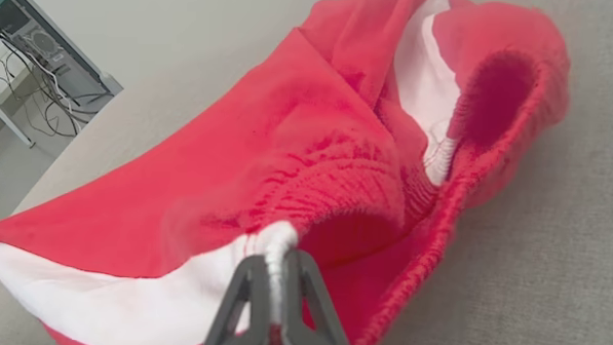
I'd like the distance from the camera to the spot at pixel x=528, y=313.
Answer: 17.0 cm or so.
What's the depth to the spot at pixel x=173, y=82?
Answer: The camera is 54.3 cm from the spot at pixel x=173, y=82.
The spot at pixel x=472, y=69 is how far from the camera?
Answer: Close to 18.0 cm.
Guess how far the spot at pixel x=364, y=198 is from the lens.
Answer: It's roughly 14.4 cm from the lens.
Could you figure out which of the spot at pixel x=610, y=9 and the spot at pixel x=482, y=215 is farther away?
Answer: The spot at pixel x=610, y=9 sits farther back.
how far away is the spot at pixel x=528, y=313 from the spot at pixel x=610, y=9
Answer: Best guess: 17.8 cm.
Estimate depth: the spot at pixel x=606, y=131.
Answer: It's 20.7 cm away.
